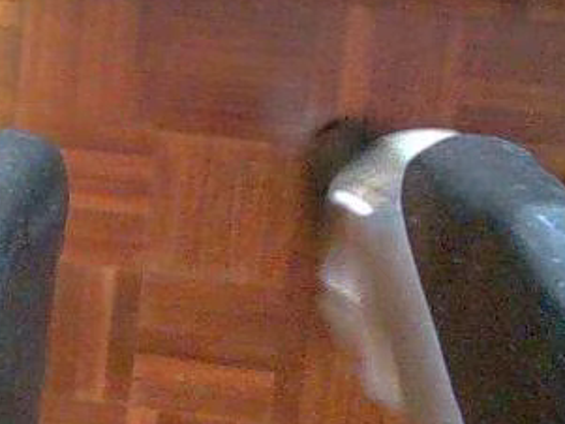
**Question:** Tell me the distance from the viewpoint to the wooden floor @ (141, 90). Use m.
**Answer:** 0.652

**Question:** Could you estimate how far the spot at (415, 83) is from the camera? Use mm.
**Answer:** 667

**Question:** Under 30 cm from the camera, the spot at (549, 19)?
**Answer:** no

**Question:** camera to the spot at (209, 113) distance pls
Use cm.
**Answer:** 66.0

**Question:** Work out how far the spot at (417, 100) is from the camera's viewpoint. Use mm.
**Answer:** 670

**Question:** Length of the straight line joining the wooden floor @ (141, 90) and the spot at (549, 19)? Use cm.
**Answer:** 36.2

